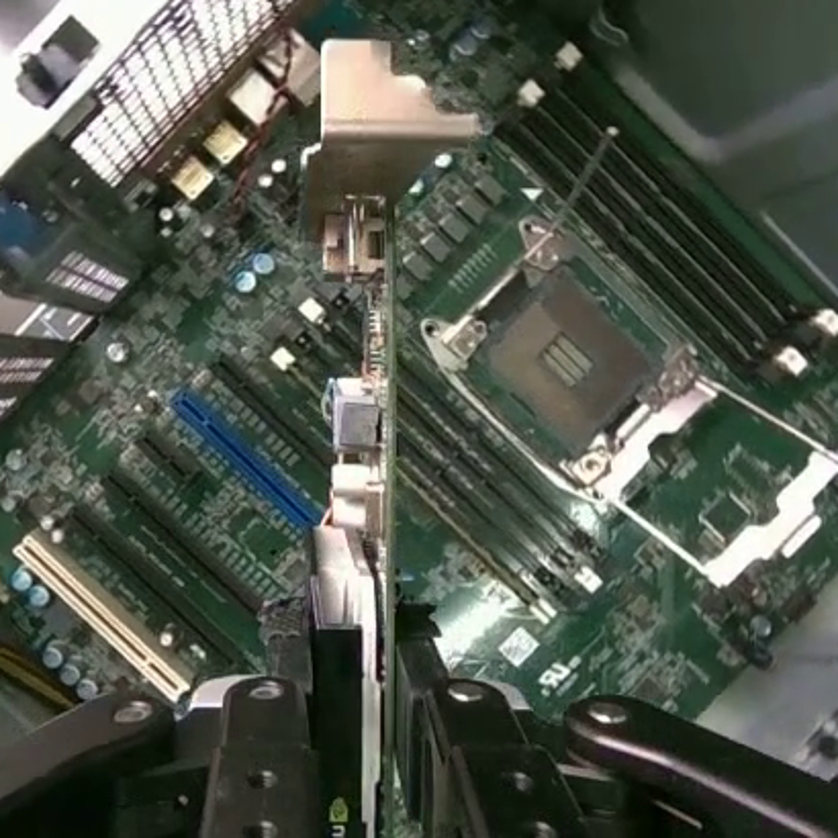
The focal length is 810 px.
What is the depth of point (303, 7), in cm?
28.4
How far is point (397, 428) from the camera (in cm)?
31.8
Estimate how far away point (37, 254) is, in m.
0.207
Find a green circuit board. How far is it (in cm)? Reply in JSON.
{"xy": [103, 454], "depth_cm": 31.7}
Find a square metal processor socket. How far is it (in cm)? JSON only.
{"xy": [561, 354], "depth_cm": 31.8}
